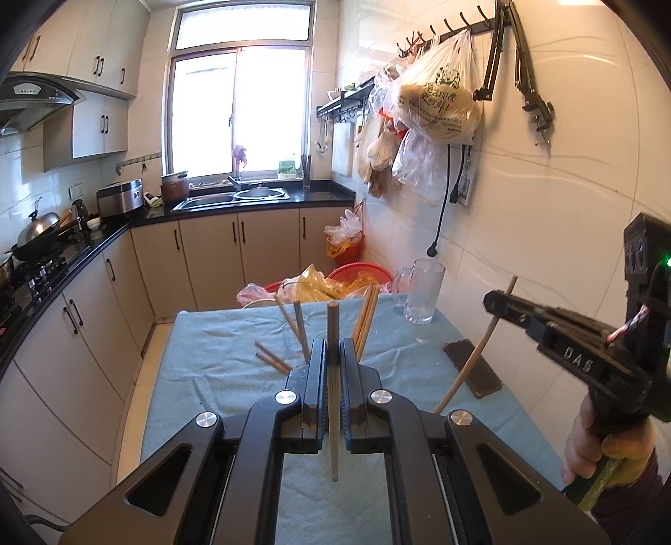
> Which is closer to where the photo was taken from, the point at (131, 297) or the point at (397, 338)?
the point at (397, 338)
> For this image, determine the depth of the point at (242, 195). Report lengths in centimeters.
157.9 cm
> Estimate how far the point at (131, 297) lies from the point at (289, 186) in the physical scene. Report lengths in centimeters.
136.8 cm
